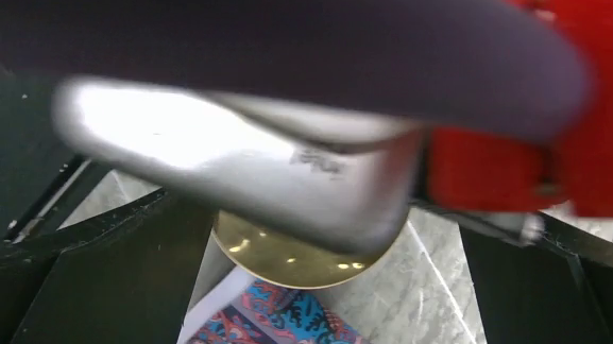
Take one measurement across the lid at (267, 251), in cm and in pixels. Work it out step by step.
Physical size ≈ 5.6 cm
Edges: (216, 241), (363, 272)
Size in pixels = √((363 − 216)² + (272 − 241)²) = 150 px
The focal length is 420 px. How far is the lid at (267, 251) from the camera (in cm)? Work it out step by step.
Depth = focal length × physical size / size in pixels = 420 × 5.6 / 150 = 15.7 cm
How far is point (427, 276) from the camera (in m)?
0.23
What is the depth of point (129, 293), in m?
0.09
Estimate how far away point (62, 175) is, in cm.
21.3
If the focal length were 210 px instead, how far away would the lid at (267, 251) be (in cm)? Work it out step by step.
Depth = focal length × physical size / size in pixels = 210 × 5.6 / 150 = 7.8 cm
